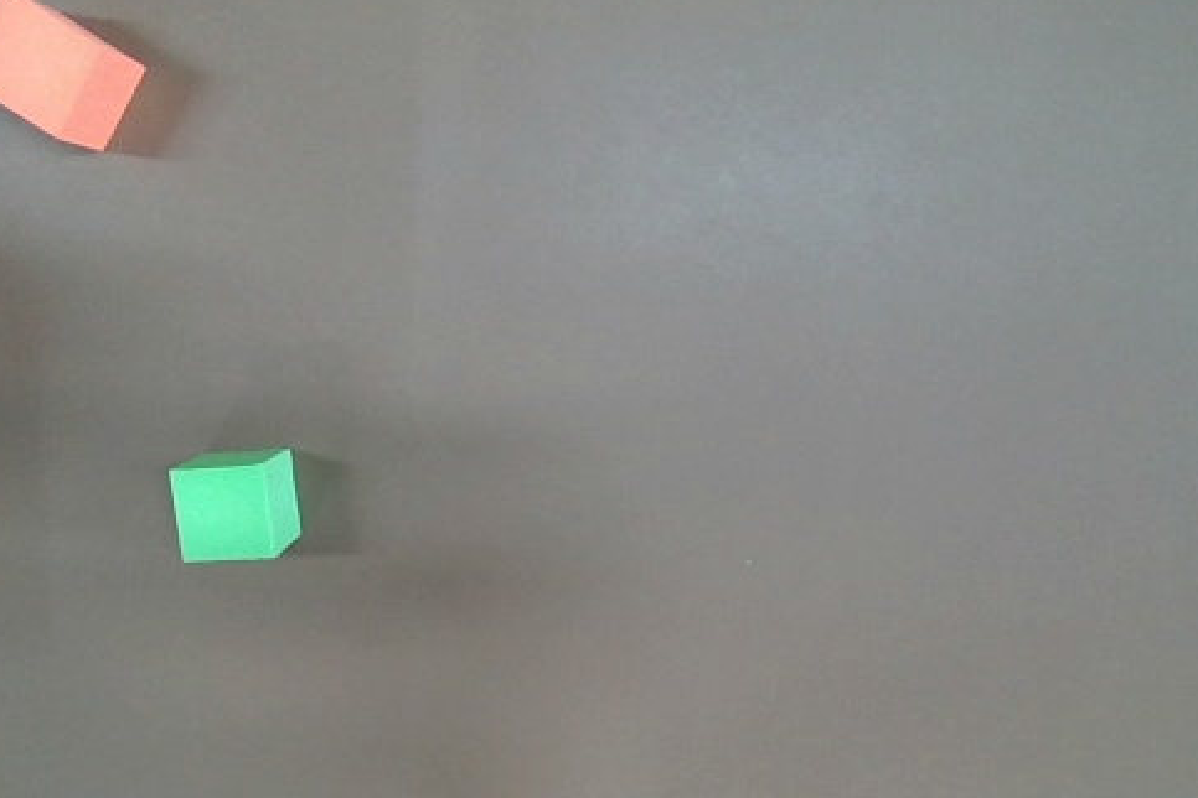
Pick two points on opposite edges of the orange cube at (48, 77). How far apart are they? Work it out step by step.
True size ≈ 6.2 cm
Opposite edges: (27, 120), (76, 23)
Apparent size = √((76 − 27)² + (120 − 23)²) = 109 px
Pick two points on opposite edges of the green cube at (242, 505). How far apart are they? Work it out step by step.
True size ≈ 7.6 cm
Opposite edges: (176, 513), (297, 500)
Apparent size = √((297 − 176)² + (513 − 500)²) = 122 px
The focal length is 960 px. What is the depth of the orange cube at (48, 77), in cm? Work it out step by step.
Distance = focal length × true size ÷ apparent size = 960 × 6.2 ÷ 109 = 54.6 cm
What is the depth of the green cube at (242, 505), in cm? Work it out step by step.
Distance = focal length × true size ÷ apparent size = 960 × 7.6 ÷ 122 = 59.8 cm
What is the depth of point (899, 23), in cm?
59.7
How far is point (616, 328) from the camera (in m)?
0.636
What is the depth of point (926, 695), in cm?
69.4
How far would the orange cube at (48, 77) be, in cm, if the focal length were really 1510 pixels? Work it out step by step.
Distance = focal length × true size ÷ apparent size = 1510 × 6.2 ÷ 109 = 85.9 cm
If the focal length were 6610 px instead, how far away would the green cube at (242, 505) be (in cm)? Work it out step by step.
Distance = focal length × true size ÷ apparent size = 6610 × 7.6 ÷ 122 = 411.8 cm
